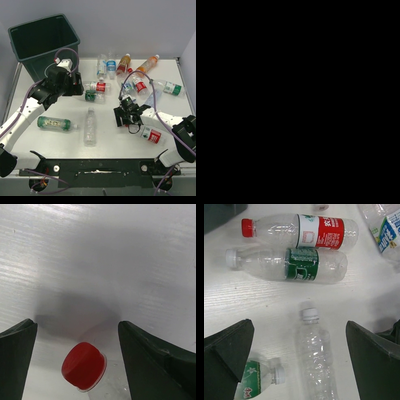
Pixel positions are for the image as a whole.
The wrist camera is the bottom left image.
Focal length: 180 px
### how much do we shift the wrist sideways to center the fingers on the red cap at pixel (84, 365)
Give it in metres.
right by 0.006 m

